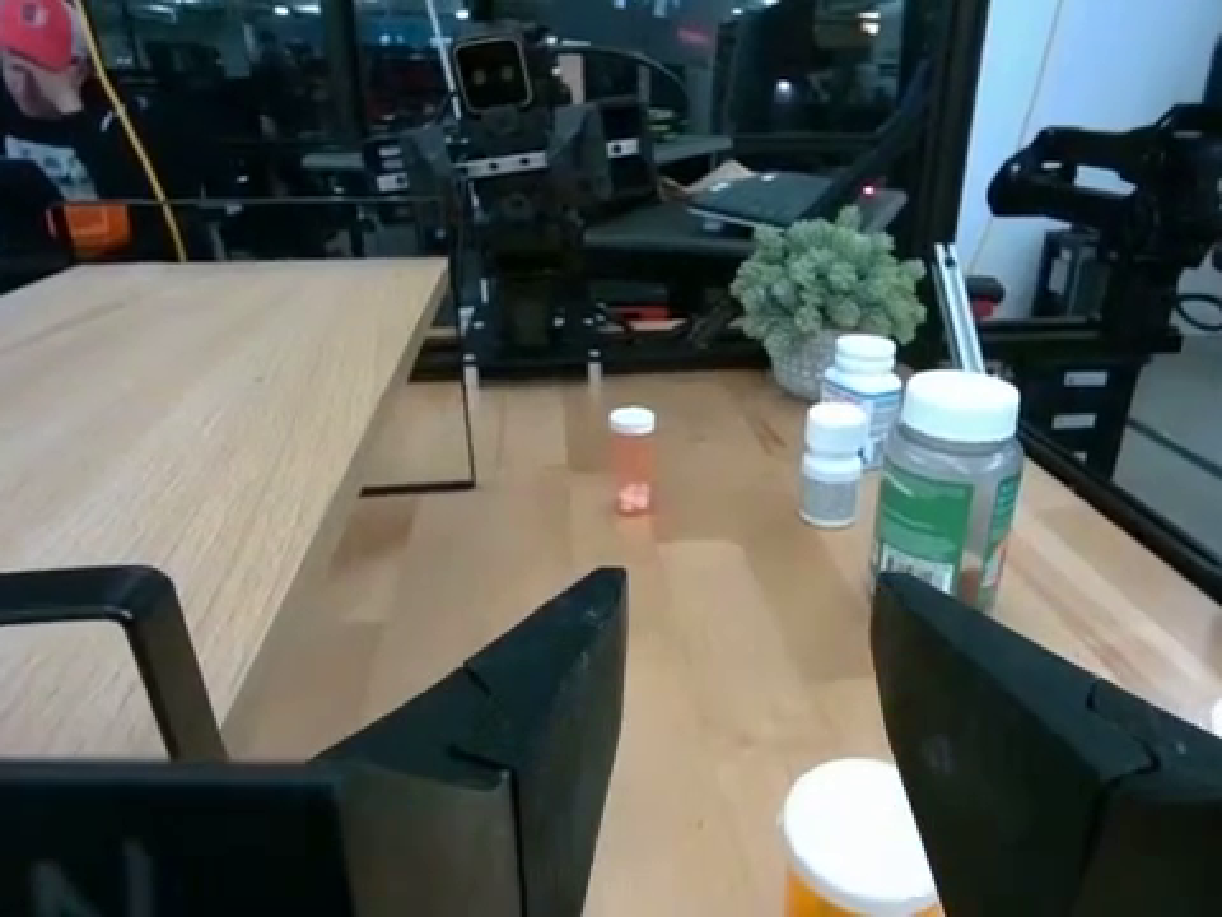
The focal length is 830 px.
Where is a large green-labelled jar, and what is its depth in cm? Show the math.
Position in the image: (950, 485)
Edge pixels: (881, 474), (1016, 497)
Size in pixels = √((1016 - 881)² + (497 - 474)²) = 137 px
Physical size ≈ 6.2 cm
Distance from the camera = focal length · physical size / size in pixels = 830 · 6.2 / 137 = 37.6 cm
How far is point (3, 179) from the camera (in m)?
1.523
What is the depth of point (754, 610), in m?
0.416
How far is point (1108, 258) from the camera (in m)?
0.870
